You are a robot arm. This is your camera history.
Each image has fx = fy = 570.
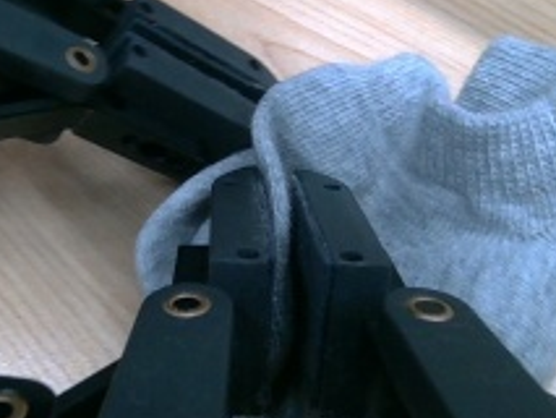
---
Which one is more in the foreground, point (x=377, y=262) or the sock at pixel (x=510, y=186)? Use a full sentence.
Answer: Of point (x=377, y=262) and the sock at pixel (x=510, y=186), the lower depth value goes to point (x=377, y=262).
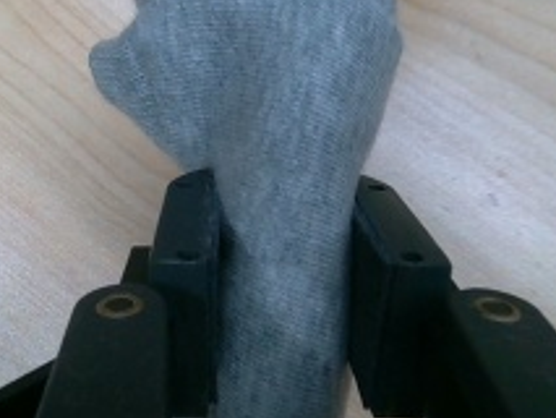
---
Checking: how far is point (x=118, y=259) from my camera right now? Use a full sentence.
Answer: From the viewpoint of this photo, point (x=118, y=259) is 15.2 centimetres away.
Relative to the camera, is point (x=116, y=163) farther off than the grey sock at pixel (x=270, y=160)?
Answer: yes
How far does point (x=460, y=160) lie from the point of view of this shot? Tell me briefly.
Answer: The camera is separated from point (x=460, y=160) by 16.4 centimetres.
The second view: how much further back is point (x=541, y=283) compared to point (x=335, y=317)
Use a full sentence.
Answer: Subtracting the depth of point (x=335, y=317) from that of point (x=541, y=283) gives 7.6 centimetres.
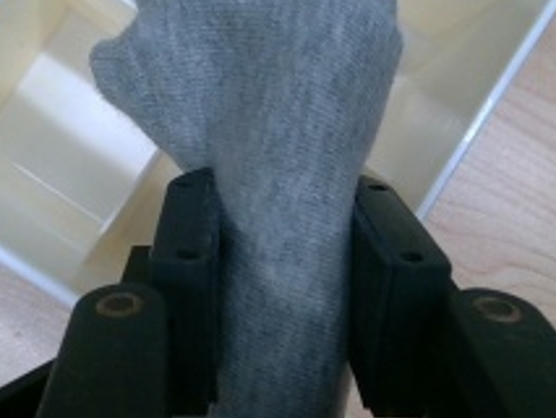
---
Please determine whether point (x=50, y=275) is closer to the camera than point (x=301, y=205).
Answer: no
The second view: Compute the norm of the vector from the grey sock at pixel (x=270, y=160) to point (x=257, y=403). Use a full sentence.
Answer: The segment joining the grey sock at pixel (x=270, y=160) and point (x=257, y=403) has a length of 3.7 centimetres.
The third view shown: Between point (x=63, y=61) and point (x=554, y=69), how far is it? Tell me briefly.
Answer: The estimated distance from point (x=63, y=61) to point (x=554, y=69) is 17.7 centimetres.
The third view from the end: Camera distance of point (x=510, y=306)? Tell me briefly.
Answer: Point (x=510, y=306) lies at roughly 8.7 centimetres from the camera.
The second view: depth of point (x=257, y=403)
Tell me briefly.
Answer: The picture puts point (x=257, y=403) at a depth of 8.6 centimetres.
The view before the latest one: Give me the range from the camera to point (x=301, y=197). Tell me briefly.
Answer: From the lens, point (x=301, y=197) is about 8.3 centimetres away.
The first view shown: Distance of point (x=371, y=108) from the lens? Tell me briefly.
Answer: The camera depth at point (x=371, y=108) is 9.6 centimetres.
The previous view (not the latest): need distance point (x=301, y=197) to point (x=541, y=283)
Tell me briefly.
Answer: The Euclidean distance from point (x=301, y=197) to point (x=541, y=283) measures 10.9 centimetres.
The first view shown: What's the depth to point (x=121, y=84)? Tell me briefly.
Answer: The picture puts point (x=121, y=84) at a depth of 9.1 centimetres.
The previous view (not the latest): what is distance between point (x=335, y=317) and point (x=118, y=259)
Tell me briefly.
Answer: The distance separating point (x=335, y=317) and point (x=118, y=259) is roughly 8.3 centimetres.
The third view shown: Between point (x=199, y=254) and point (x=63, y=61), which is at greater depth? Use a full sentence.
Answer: Comparing point (x=199, y=254) with point (x=63, y=61), the object at greater depth is point (x=63, y=61).
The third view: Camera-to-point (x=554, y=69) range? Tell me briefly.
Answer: Point (x=554, y=69) has a depth from the camera of 21.7 centimetres.
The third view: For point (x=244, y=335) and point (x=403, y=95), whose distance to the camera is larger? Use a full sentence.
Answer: As for point (x=244, y=335) and point (x=403, y=95), the farther away is point (x=403, y=95).
